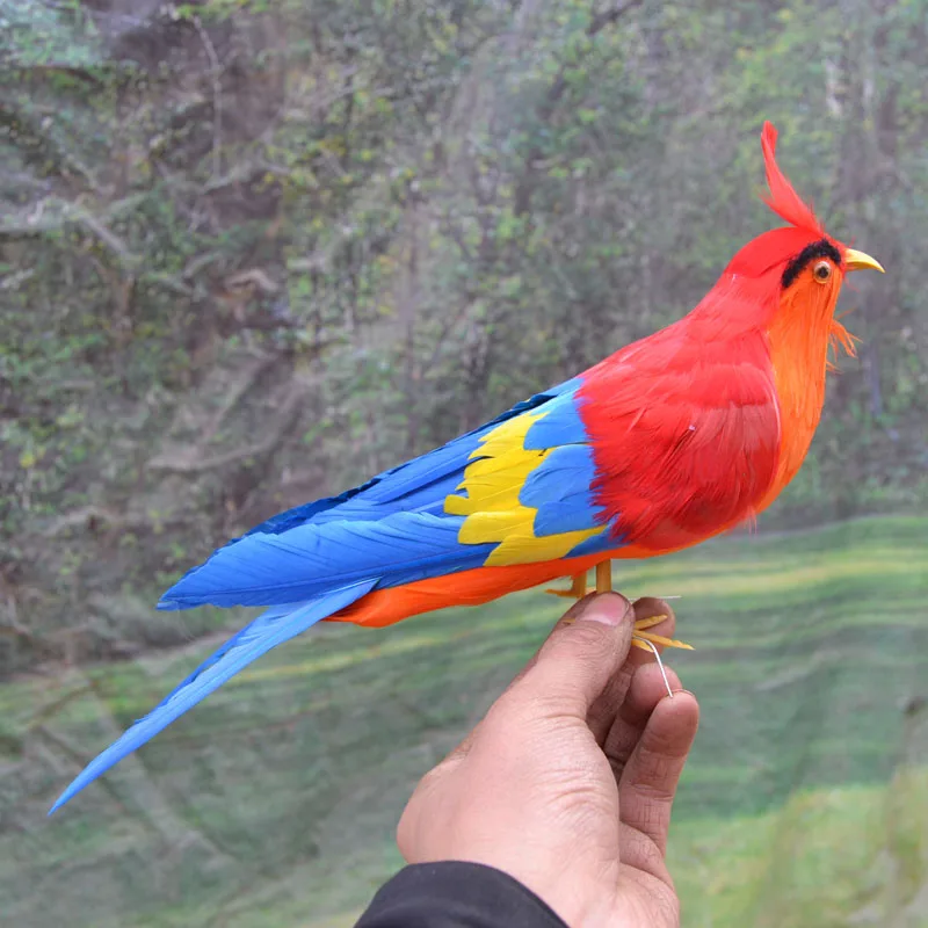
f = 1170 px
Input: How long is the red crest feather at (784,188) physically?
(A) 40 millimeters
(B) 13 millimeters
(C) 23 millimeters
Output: (A) 40 millimeters
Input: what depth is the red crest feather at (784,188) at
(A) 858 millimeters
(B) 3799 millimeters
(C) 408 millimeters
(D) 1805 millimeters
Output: (C) 408 millimeters
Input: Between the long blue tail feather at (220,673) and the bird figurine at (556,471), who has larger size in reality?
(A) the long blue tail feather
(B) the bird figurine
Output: (B) the bird figurine
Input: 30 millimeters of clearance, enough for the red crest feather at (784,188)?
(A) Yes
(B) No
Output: (A) Yes
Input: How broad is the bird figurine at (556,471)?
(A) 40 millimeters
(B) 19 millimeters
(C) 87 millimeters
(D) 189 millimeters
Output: (C) 87 millimeters
